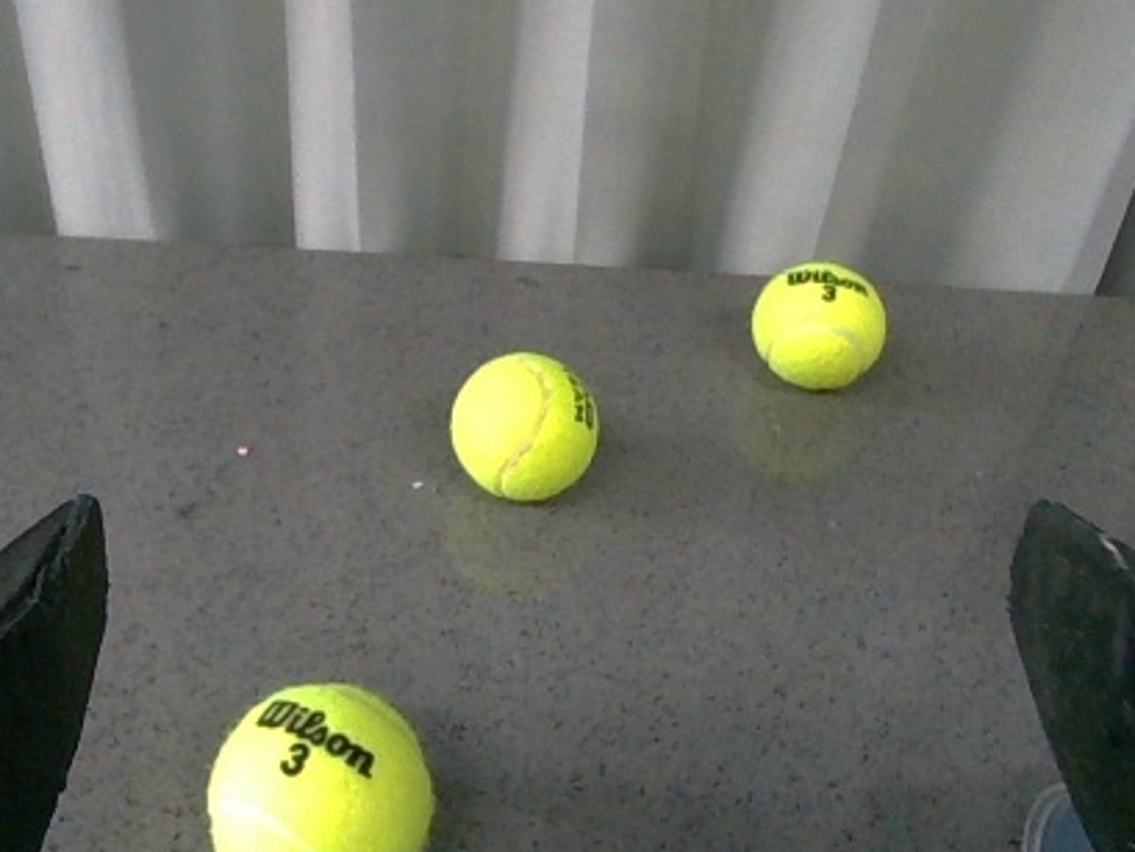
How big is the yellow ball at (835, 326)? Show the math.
Physical size ~ 6.6 cm
Edge pixels: (753, 326), (883, 326)
Size in the image = 883 - 753 = 130 px
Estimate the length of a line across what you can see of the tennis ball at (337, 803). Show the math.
Physical size ~ 6.6 cm
Edge pixels: (209, 803), (431, 803)
Size in the image = 431 - 209 = 222 px
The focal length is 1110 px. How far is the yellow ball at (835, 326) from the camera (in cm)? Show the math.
Distance = focal length * physical size / size in the image = 1110 * 6.6 / 130 = 56.4 cm
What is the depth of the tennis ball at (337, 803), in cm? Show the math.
Distance = focal length * physical size / size in the image = 1110 * 6.6 / 222 = 33.0 cm
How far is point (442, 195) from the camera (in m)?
0.721
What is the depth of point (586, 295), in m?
0.686
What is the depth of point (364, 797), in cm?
31.8
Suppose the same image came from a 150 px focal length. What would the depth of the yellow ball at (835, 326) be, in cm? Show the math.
Distance = focal length * physical size / size in the image = 150 * 6.6 / 130 = 7.6 cm
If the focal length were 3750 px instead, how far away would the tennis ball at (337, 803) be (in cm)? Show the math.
Distance = focal length * physical size / size in the image = 3750 * 6.6 / 222 = 111.5 cm
